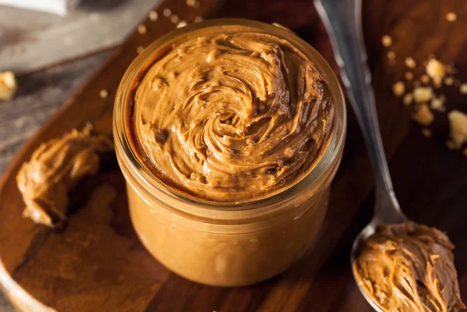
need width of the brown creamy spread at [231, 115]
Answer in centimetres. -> 6.8
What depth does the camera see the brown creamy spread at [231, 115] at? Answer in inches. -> 12.7
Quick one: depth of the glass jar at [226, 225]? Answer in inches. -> 12.5
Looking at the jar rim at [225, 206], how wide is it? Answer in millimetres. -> 79
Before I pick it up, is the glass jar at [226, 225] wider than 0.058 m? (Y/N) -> Y
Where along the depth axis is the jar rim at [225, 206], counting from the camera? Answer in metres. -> 0.311
